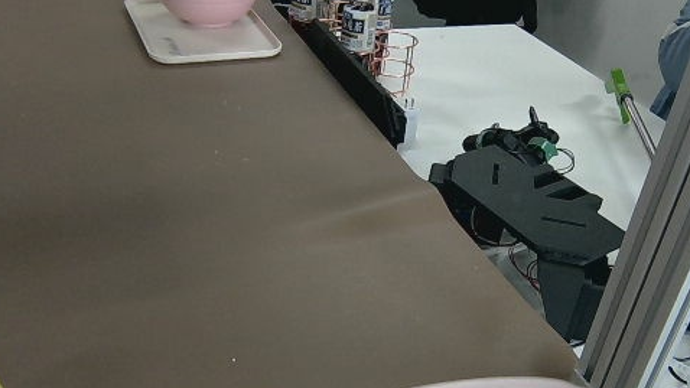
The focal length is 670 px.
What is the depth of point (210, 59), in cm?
109.2
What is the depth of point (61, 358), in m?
0.56
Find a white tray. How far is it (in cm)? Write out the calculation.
Pixel: (173, 41)
Endpoints: (137, 29), (269, 29)
Size in pixels = 269 - 137 = 132 px
Real size ≈ 22.4 cm
Depth = focal length × real size / size in pixels = 670 × 22.4 / 132 = 113.7 cm
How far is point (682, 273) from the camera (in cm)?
47.2
